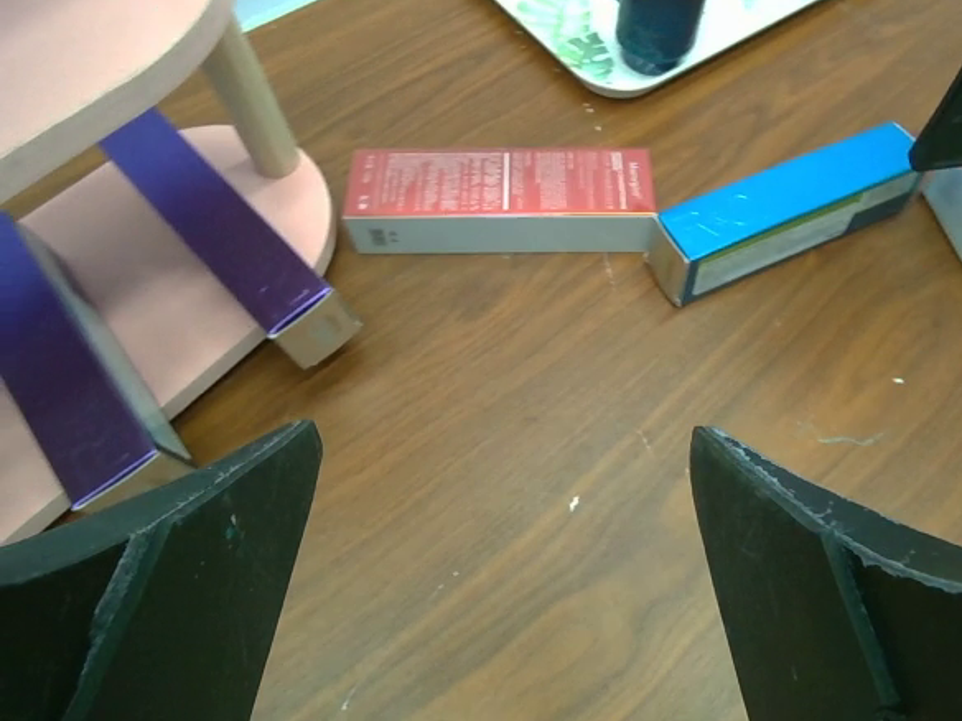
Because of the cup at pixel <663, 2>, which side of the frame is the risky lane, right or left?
right
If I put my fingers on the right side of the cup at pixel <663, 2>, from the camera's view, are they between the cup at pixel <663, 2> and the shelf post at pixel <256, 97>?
no
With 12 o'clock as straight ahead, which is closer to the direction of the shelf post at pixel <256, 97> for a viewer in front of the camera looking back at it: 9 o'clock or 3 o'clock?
3 o'clock
